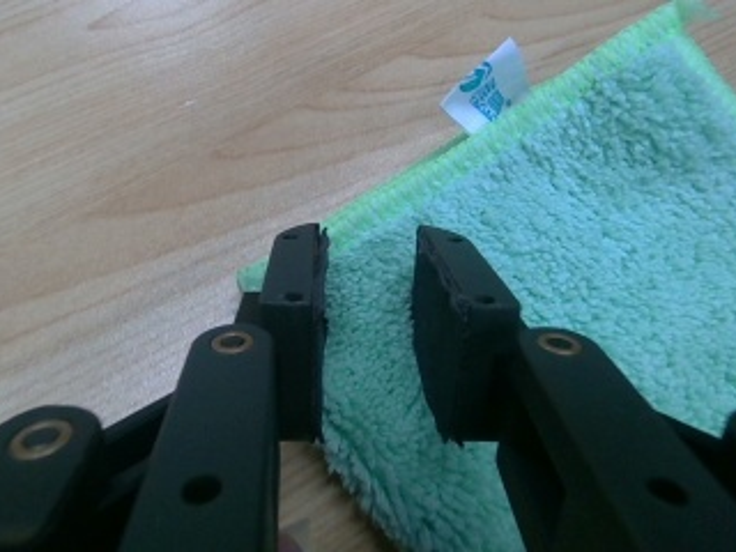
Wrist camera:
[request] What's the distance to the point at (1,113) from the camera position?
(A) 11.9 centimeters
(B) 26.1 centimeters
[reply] A
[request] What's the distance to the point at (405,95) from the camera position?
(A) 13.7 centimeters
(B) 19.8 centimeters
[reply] A
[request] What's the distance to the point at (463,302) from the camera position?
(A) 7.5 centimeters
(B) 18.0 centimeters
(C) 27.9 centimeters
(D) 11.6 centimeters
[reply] A
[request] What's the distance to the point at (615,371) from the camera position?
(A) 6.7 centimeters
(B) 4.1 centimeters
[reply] A
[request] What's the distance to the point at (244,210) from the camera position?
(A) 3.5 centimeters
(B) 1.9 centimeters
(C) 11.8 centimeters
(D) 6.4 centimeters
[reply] C
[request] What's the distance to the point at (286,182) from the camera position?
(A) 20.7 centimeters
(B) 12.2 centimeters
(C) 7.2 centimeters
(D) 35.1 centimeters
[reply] B
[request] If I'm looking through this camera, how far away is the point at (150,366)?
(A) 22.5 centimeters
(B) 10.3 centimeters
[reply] B
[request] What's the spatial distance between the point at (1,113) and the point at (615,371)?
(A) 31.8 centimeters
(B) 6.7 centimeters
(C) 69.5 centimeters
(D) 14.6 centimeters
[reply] D
